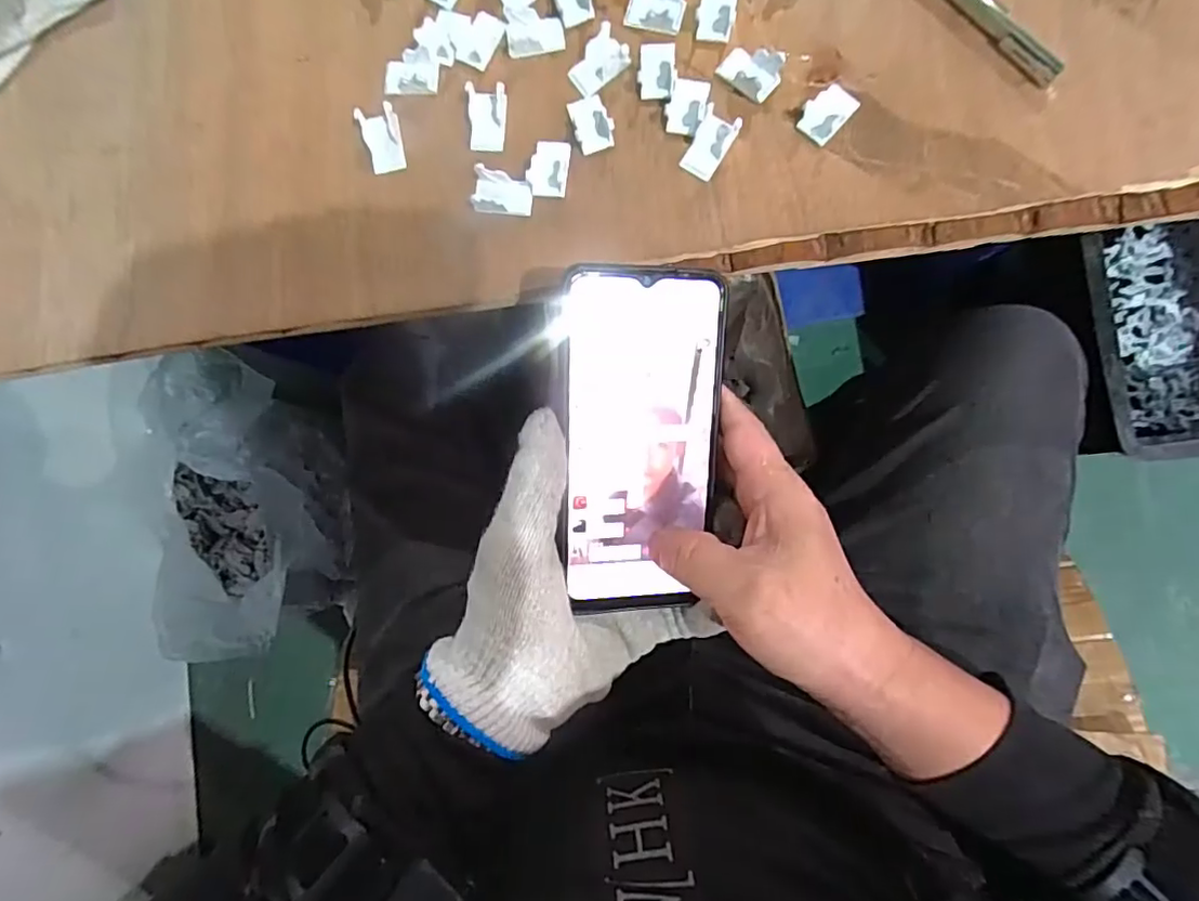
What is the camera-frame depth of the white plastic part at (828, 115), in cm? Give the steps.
Opposite edges: (845, 89), (805, 136)
Real size across the line of sight ≈ 3.1 cm
Size in the image = √((845 − 805)² + (136 − 89)²) = 62 px
Focal length ≈ 630 px
Distance = focal length × real size / size in the image = 630 × 3.1 / 62 = 31.5 cm
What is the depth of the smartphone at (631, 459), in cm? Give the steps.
Opposite edges: (642, 266), (642, 605)
Real size across the line of sight ≈ 16.4 cm
Size in the image = 605 − 266 = 339 px
Distance = focal length × real size / size in the image = 630 × 16.4 / 339 = 30.5 cm
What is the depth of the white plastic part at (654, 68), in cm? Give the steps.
Opposite edges: (656, 43), (656, 100)
Real size across the line of sight ≈ 3.0 cm
Size in the image = 100 − 43 = 57 px
Distance = focal length × real size / size in the image = 630 × 3.0 / 57 = 33.2 cm
